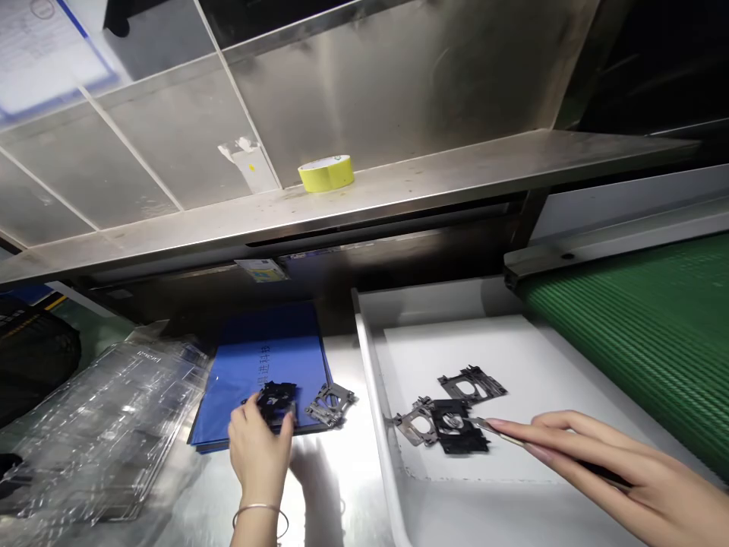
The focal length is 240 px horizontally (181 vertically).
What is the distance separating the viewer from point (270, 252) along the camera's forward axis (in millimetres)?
544

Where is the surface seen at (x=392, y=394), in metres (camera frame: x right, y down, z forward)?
(0.045, 0.287, 0.456)

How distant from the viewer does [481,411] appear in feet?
1.40

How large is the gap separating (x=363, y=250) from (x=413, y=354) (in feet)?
1.07

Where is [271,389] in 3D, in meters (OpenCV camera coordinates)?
(-0.181, 0.300, 0.441)

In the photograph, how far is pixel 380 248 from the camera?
61.6cm

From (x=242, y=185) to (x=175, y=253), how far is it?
0.22 m

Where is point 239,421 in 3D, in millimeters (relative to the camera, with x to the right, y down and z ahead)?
(-180, 283, 318)

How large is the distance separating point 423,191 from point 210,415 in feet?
2.08

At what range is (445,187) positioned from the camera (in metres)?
0.30

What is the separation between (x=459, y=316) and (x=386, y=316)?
0.531ft

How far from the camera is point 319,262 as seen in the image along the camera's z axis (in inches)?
24.67

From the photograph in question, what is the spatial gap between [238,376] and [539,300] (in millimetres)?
603

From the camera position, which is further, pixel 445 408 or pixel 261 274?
pixel 261 274

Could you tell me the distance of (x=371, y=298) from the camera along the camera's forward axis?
1.942 feet

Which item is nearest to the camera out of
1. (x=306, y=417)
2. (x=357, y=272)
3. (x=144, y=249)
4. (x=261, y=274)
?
(x=144, y=249)

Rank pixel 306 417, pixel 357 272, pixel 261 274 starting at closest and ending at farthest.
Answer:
pixel 306 417
pixel 261 274
pixel 357 272

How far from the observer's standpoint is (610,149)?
0.31 metres

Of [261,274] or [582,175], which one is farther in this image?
[261,274]

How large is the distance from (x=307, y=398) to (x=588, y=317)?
46.9cm

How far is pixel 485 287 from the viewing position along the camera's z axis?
0.59m

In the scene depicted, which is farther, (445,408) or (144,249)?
(445,408)

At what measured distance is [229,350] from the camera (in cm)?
55.2
